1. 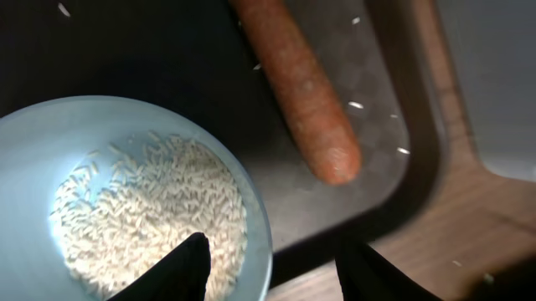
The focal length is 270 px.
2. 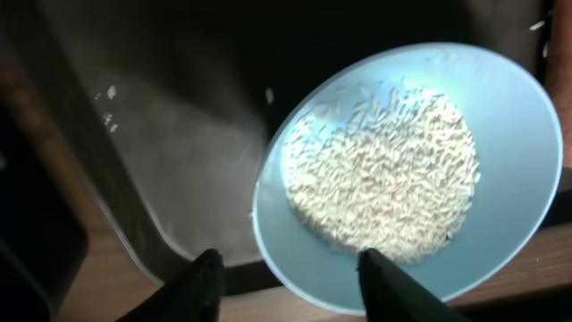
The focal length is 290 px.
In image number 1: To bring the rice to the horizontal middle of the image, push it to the right.
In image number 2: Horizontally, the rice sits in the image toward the right.
